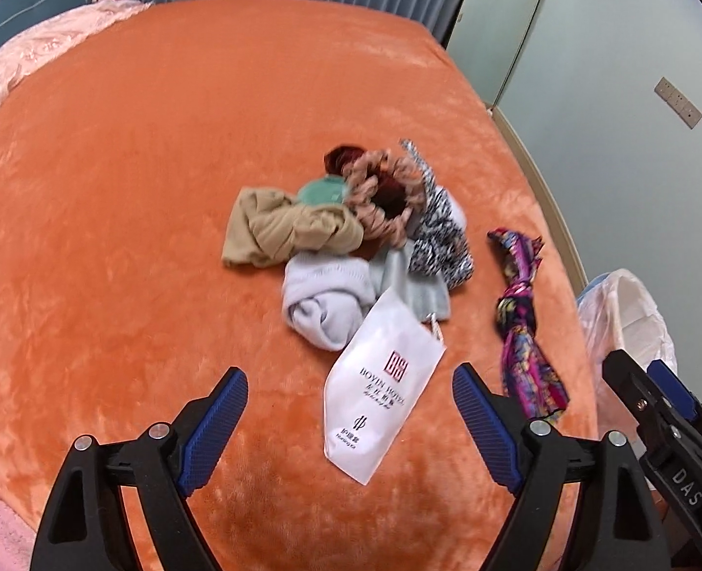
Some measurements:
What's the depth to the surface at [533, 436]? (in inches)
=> About 2.6 in.
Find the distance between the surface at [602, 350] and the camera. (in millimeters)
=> About 257 mm.
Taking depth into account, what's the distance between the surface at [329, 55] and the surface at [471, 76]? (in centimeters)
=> About 169.4 cm.
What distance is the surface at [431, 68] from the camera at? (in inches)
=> About 22.0 in.
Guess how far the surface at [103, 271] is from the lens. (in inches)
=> About 7.2 in.
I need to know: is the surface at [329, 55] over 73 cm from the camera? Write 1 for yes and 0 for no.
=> 0
